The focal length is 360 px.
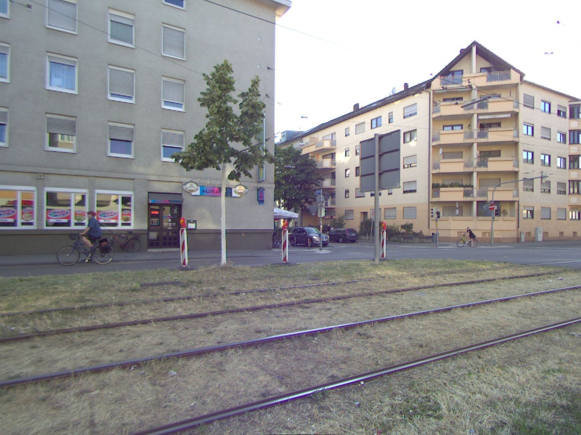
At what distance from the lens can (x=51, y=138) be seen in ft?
67.6

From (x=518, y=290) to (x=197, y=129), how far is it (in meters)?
8.23

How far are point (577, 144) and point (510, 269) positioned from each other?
132 ft

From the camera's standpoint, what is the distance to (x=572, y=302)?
6.35m

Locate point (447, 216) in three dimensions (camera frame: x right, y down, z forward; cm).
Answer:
(1573, -6, 3510)

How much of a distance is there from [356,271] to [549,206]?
128ft

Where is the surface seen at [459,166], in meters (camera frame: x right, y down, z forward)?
(16.77, -4.82, 34.83)

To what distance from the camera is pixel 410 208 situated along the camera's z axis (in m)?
39.4

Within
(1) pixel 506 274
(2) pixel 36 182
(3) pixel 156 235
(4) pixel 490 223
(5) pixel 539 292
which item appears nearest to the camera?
(5) pixel 539 292

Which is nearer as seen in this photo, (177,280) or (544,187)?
(177,280)

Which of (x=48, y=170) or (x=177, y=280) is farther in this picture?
(x=48, y=170)

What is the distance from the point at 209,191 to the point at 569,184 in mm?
41303

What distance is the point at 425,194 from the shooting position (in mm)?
37549

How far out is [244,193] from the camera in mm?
21526

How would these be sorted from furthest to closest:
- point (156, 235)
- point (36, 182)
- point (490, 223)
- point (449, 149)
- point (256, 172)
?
point (449, 149)
point (490, 223)
point (256, 172)
point (156, 235)
point (36, 182)

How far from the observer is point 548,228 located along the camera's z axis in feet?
125

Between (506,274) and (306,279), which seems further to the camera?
(506,274)

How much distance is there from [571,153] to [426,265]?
133 feet

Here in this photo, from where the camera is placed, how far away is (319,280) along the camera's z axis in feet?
27.5

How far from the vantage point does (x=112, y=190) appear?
18.2 m

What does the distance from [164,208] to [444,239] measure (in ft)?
82.5

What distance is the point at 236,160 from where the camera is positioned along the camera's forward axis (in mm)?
9762

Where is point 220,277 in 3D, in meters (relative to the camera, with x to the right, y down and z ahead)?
(-1.66, 1.38, 8.60)
